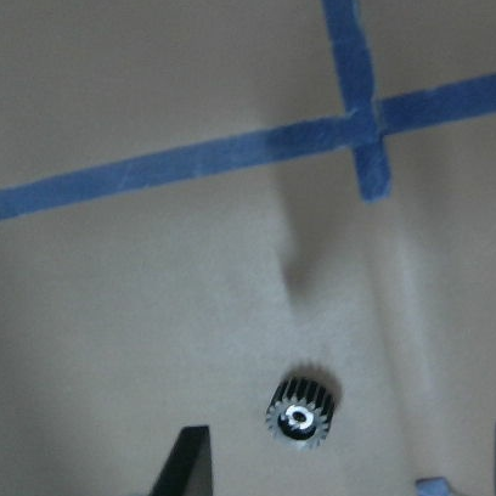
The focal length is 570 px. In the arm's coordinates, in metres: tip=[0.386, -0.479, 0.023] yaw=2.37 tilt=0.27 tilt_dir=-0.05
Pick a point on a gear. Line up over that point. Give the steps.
Gear: at (303, 410)
Where the gripper would land: (362, 387)
Offset right in the image ≈ -0.018 m
Offset up in the image ≈ -0.005 m
Image right, in the arm's axes = (cos(yaw), sin(yaw)) = (cos(2.37), sin(2.37)) = (-0.717, 0.697)
Image up, in the arm's axes = (-sin(yaw), cos(yaw)) = (-0.697, -0.717)
Move = offset right * image right + offset up * image up = -0.018 * (-0.717, 0.697) + (-0.005) * (-0.697, -0.717) = (0.016, -0.009) m
Goal = tip + move = (0.386, -0.479) + (0.016, -0.009) = (0.402, -0.488) m
Length of the move = sqrt(0.016^2 + (-0.009)^2) = 0.018 m
Lined up before the move (within 0.02 m)? 0.018 < 0.02, so yes
